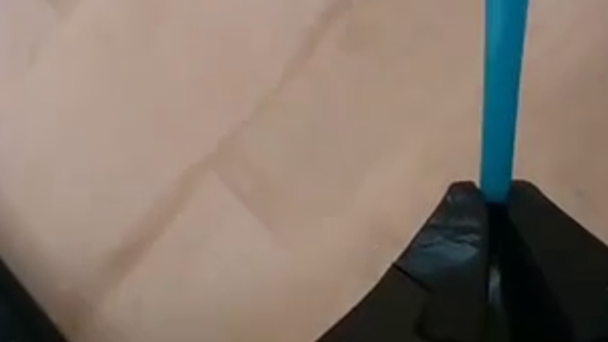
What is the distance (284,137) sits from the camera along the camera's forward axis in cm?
25.6

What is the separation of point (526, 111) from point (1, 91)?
236 mm

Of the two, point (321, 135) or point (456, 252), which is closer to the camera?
point (456, 252)

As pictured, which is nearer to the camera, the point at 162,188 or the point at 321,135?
the point at 321,135

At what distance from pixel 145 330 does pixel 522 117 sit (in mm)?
190

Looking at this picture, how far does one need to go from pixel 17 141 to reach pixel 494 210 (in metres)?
0.275

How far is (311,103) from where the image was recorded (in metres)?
0.249

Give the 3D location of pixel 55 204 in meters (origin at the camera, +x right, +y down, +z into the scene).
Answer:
(-0.109, 0.014, 0.316)

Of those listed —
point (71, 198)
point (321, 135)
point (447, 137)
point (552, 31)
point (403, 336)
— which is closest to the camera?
point (403, 336)

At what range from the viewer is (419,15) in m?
0.222

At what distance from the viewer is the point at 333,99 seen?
9.62 inches

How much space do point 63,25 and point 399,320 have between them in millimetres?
269

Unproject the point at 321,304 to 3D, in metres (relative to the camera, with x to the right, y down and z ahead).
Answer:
(0.008, 0.052, 0.264)

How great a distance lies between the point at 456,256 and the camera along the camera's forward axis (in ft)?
0.247

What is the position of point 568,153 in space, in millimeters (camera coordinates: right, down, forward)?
(88, -5, 208)

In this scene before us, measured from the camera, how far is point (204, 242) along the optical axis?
28.3cm

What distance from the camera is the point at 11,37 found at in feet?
1.015

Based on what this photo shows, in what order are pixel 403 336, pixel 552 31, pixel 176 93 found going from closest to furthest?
pixel 403 336, pixel 552 31, pixel 176 93

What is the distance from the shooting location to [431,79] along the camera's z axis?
225mm

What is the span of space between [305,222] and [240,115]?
49 mm

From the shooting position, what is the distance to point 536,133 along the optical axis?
0.695 feet

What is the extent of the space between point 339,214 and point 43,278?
155mm

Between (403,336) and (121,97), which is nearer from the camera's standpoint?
(403,336)
